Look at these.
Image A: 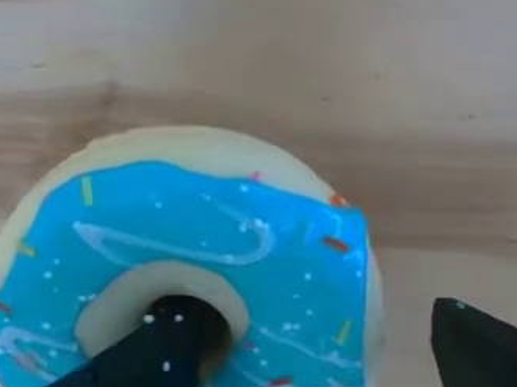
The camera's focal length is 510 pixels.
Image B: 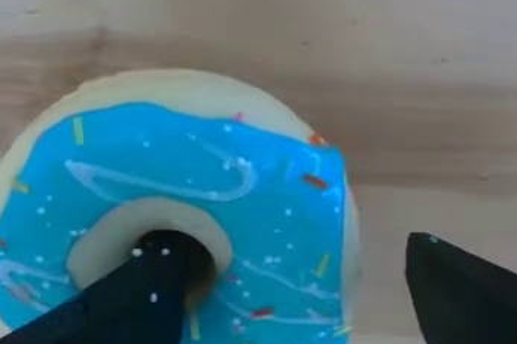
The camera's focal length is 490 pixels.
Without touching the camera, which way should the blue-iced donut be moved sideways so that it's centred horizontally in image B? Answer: Right
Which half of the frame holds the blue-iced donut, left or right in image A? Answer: Left
